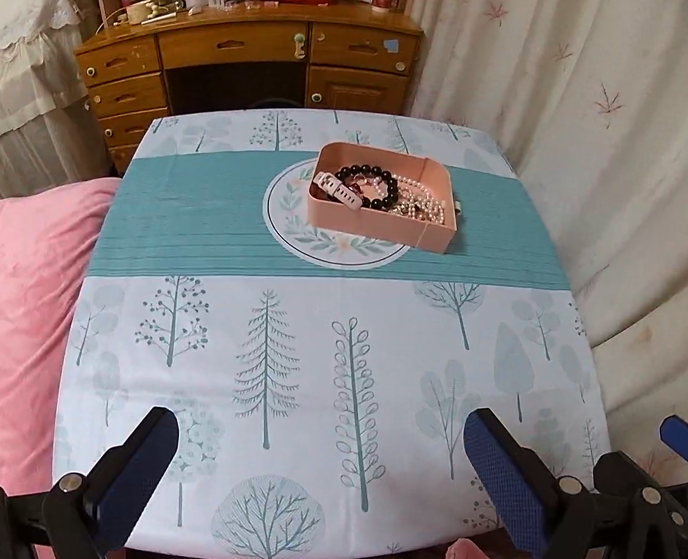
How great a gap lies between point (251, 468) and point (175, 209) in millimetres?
333

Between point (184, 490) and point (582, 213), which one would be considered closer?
point (184, 490)

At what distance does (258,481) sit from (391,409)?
14.3cm

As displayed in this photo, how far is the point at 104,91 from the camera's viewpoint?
2.874ft

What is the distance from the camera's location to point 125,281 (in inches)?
13.42

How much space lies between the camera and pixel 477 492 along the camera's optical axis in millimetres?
270

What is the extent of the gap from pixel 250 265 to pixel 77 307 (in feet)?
0.735

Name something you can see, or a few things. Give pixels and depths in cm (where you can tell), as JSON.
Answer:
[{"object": "table", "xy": [319, 372], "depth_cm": 31.9}, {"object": "white curtain", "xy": [623, 162]}, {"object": "pink open box", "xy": [377, 225], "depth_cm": 39.6}, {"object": "black bead bracelet", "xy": [369, 186]}, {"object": "pearl string", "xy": [422, 206]}, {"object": "white watch band", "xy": [339, 192]}]

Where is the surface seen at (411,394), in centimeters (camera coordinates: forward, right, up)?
(31.8, 6.8, -11.2)

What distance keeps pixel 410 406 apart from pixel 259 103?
1416 millimetres

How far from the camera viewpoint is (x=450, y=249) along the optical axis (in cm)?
42.6

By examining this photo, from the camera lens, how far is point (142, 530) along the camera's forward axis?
20.7 centimetres

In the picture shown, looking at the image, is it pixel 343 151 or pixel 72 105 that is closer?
pixel 343 151

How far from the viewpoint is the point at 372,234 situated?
16.19 inches

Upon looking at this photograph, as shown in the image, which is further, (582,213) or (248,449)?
(582,213)

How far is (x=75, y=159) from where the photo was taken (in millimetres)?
997

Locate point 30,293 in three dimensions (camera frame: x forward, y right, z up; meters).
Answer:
(0.435, -0.583, -0.005)

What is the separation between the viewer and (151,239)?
14.86 inches
